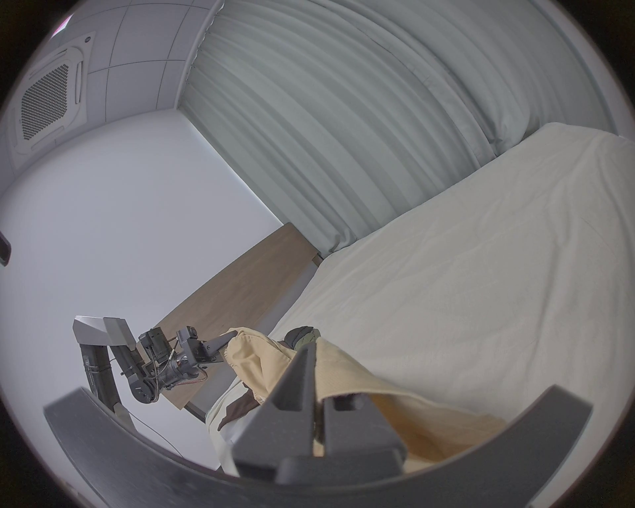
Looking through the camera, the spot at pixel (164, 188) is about 101.6 cm away.
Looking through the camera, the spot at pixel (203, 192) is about 122.0 cm away.
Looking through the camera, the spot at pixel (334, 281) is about 94.6 cm away.
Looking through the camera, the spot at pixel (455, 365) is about 20.6 cm away.
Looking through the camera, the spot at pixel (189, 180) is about 116.8 cm away.
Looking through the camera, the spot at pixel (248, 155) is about 130.5 cm away.
